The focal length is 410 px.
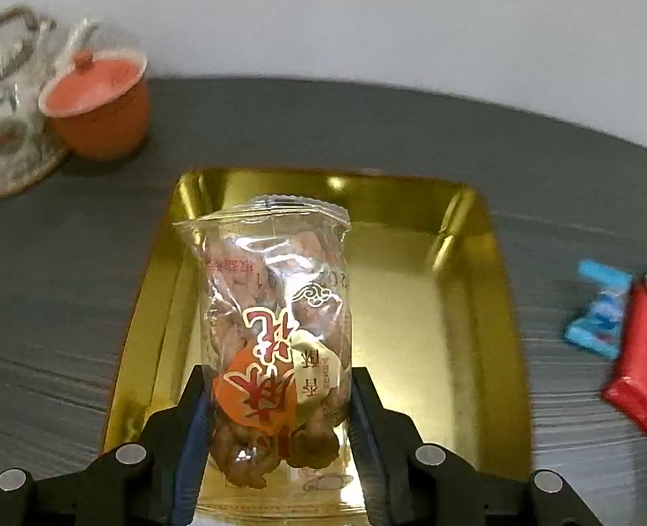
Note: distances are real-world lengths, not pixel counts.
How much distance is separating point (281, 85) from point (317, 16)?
0.07 m

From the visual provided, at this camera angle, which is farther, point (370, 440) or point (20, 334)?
point (20, 334)

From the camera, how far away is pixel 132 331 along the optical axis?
0.16 metres

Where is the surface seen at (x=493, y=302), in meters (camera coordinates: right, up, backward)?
(0.089, -0.020, -0.199)

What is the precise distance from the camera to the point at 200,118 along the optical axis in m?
0.32

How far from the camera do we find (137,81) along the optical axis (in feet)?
0.80

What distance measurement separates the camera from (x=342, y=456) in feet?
0.34

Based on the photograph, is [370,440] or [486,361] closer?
[370,440]

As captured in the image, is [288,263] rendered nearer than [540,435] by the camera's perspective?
Yes

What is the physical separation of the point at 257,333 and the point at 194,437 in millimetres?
31

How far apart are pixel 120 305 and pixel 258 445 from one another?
0.17 metres

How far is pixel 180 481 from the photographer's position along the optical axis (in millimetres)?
69

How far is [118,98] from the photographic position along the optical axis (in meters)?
0.24

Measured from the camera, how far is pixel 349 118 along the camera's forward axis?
1.082 feet

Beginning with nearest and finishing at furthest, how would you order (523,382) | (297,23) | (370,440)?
(370,440) < (523,382) < (297,23)

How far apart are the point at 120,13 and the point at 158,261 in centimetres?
28.2

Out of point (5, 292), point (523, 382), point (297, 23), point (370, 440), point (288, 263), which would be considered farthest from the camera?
point (297, 23)

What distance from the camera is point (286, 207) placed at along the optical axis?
121mm

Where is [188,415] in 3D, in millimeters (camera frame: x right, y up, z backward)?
(-31, -36, -87)

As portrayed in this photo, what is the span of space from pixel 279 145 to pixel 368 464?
265 millimetres

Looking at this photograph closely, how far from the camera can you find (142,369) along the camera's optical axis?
0.17 m

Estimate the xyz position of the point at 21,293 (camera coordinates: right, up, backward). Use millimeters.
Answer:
(-201, -20, -219)

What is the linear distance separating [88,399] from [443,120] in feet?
1.13
